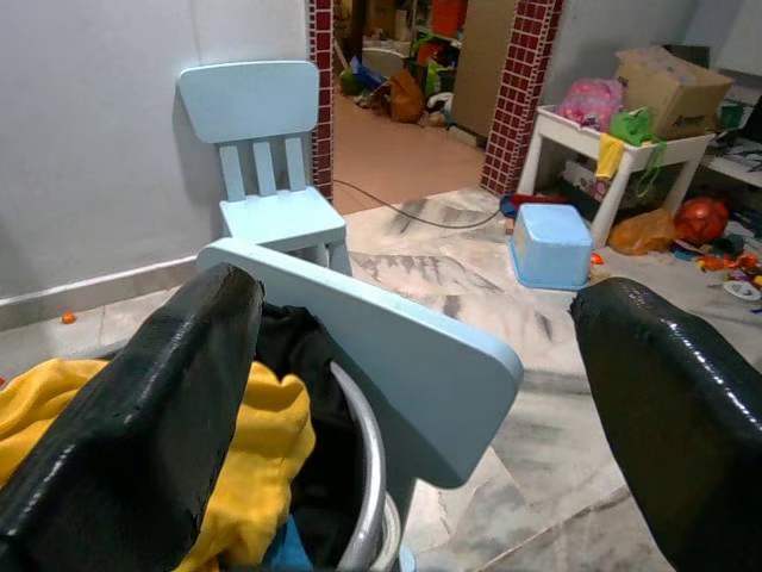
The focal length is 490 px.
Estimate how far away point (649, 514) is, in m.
0.08
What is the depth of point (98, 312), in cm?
132.9
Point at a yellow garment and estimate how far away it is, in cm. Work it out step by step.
Pixel: (612, 148)
Edge pixels: (607, 180), (613, 135)
Apparent size = √((613 − 607)² + (180 − 135)²) = 45 px
True size ≈ 14.6 cm
Distance from the camera = focal length × true size / apparent size = 490 × 14.6 / 45 = 159.0 cm
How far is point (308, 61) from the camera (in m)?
1.33
